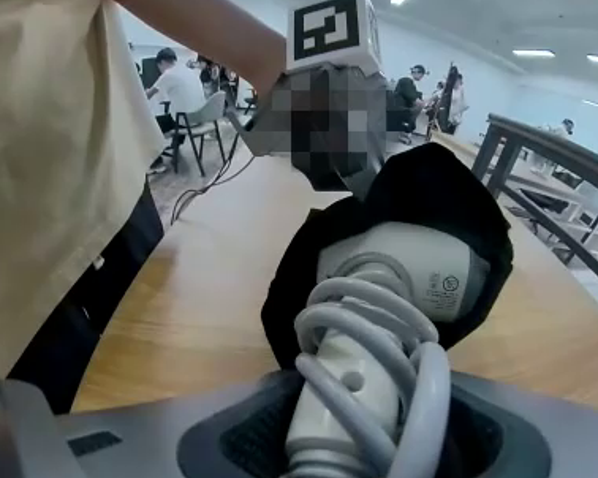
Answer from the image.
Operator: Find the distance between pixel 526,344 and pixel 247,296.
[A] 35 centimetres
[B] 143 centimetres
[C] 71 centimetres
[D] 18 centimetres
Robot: [A] 35 centimetres
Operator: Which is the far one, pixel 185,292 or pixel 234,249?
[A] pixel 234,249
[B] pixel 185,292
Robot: [A] pixel 234,249
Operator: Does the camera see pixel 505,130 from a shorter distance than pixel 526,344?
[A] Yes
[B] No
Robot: [B] No
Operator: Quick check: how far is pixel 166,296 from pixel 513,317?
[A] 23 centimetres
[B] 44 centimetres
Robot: [B] 44 centimetres
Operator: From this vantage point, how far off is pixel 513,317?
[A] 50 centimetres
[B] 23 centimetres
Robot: [B] 23 centimetres
